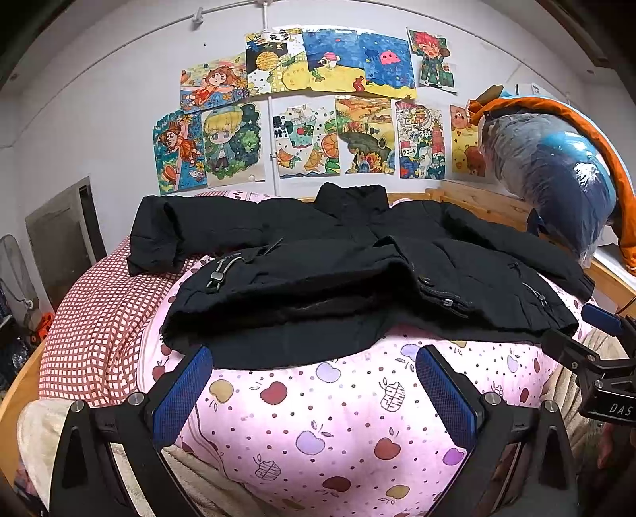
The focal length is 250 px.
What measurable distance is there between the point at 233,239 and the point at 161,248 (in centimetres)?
15.3

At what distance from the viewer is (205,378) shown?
0.10 metres

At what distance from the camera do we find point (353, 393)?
0.536 feet

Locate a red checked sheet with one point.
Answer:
[92, 318]

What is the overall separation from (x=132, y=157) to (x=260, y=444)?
1.25 m

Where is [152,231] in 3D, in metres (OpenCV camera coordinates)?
(-0.261, -0.073, 0.329)

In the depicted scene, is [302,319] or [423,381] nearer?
[423,381]

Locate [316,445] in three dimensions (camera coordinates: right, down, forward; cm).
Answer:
(0.2, 11.9, 14.4)

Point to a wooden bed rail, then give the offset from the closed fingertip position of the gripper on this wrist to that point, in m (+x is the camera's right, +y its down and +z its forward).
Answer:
[489, 207], offset (0.630, -0.283, 0.557)

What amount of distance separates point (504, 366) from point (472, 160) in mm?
1252

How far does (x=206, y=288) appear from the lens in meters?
0.19

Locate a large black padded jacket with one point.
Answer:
[342,263]

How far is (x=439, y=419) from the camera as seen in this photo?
14.5cm

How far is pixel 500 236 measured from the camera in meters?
0.39

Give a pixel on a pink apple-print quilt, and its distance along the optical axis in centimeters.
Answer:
[330, 418], 15.4 centimeters

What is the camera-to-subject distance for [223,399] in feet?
0.52

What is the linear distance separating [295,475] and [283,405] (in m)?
0.06

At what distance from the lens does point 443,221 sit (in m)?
0.56

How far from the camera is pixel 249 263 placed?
9.04 inches

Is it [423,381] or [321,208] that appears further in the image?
[321,208]

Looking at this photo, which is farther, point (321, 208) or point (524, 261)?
point (321, 208)
